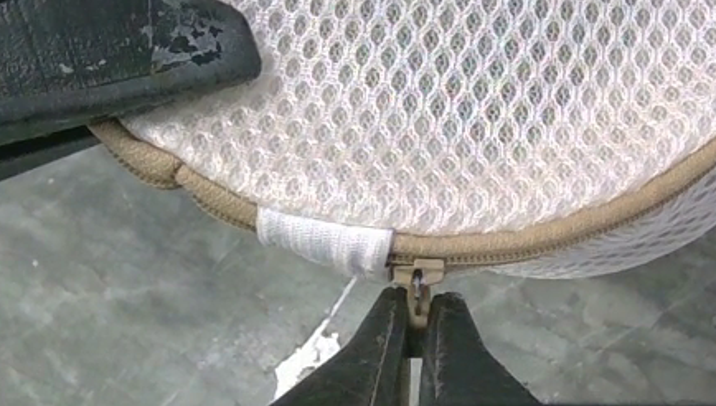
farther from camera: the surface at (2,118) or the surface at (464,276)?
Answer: surface at (464,276)
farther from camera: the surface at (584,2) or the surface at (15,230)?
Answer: surface at (15,230)
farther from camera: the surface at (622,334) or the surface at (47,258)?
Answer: surface at (47,258)
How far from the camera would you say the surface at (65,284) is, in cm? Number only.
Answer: 31.9
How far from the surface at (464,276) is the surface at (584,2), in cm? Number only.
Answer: 14.3
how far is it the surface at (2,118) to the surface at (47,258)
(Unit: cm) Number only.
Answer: 22.5
